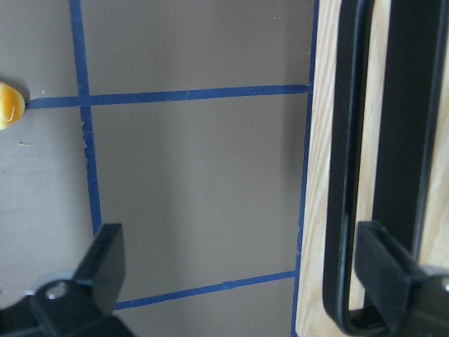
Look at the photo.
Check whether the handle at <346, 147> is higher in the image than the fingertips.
Yes.
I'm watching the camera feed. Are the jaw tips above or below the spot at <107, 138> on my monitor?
In the photo, the jaw tips are below the spot at <107, 138>.
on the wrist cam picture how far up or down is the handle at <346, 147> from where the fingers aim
That's 3.4 cm up, gripper frame.
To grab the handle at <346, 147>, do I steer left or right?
Right for the handle at <346, 147>.
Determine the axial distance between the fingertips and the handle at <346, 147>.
0.7 cm ahead.
